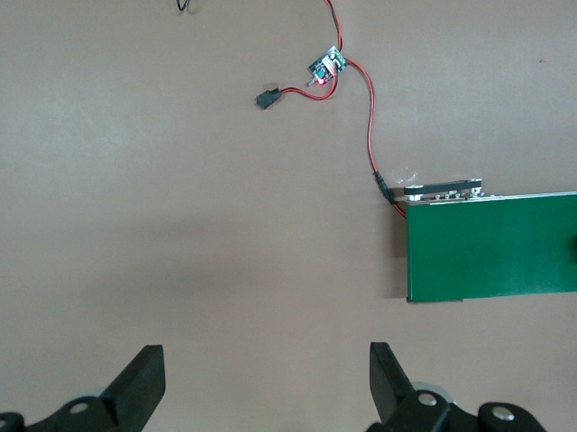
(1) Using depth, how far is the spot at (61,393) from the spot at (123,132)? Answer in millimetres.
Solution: ~505 millimetres
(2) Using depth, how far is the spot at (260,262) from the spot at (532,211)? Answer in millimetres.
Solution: ~417 millimetres
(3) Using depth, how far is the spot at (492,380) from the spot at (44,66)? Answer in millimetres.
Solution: ~922 millimetres
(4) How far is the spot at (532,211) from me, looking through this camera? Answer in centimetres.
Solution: ~49.3 centimetres
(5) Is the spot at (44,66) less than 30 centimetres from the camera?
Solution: No
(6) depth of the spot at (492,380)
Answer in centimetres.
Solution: ~62.3 centimetres
